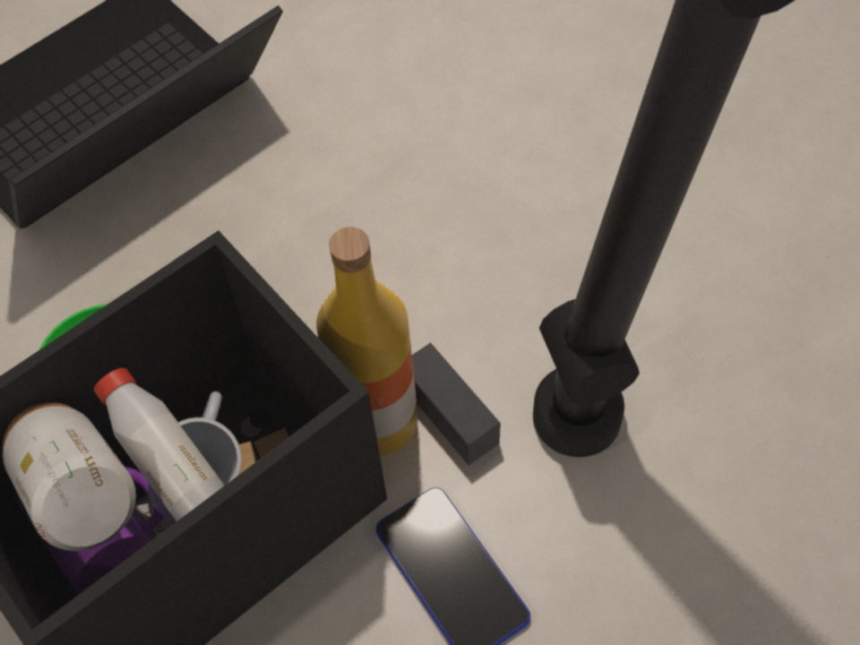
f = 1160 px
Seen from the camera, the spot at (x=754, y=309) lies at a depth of 45.9 inches.
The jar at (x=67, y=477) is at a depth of 32.6 inches.
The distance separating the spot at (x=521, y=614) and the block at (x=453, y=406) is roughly 7.7 inches.
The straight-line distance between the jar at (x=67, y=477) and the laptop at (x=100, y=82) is 25.3 inches.
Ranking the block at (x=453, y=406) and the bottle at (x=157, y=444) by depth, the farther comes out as the block.
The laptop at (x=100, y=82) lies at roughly 52.4 inches from the camera.
